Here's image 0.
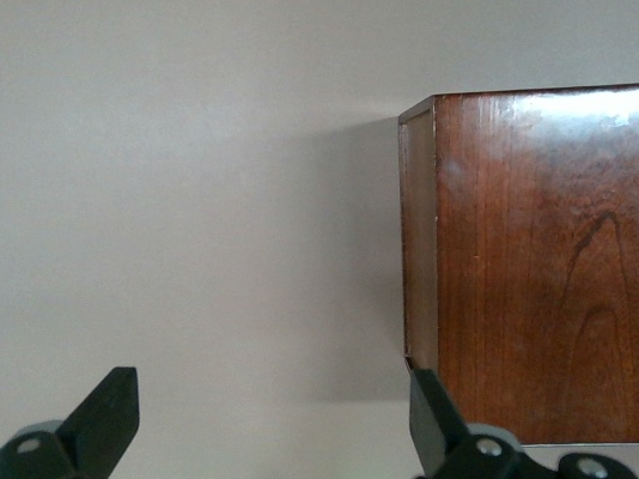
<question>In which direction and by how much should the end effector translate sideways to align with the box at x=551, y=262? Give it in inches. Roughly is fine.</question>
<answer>Roughly 10 inches to the right for the box at x=551, y=262.</answer>
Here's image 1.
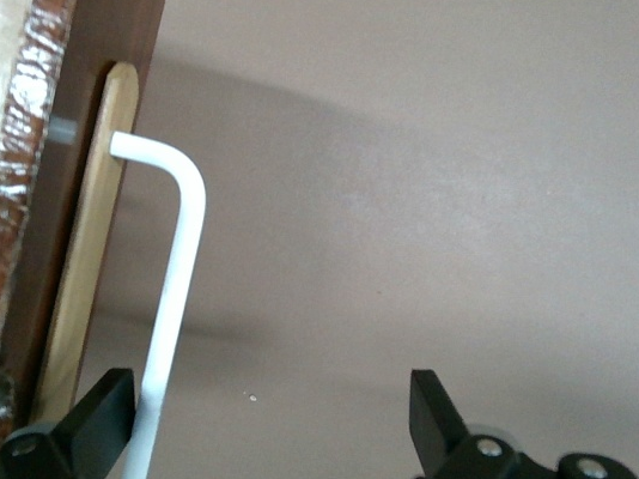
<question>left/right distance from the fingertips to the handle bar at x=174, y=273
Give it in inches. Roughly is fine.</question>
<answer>Roughly 1 inch to the left.</answer>
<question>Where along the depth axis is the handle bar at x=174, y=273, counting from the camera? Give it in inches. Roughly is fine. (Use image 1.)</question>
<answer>Estimated at 5 inches.</answer>
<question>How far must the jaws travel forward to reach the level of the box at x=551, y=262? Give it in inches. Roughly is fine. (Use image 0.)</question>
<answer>Something like 11 inches.</answer>
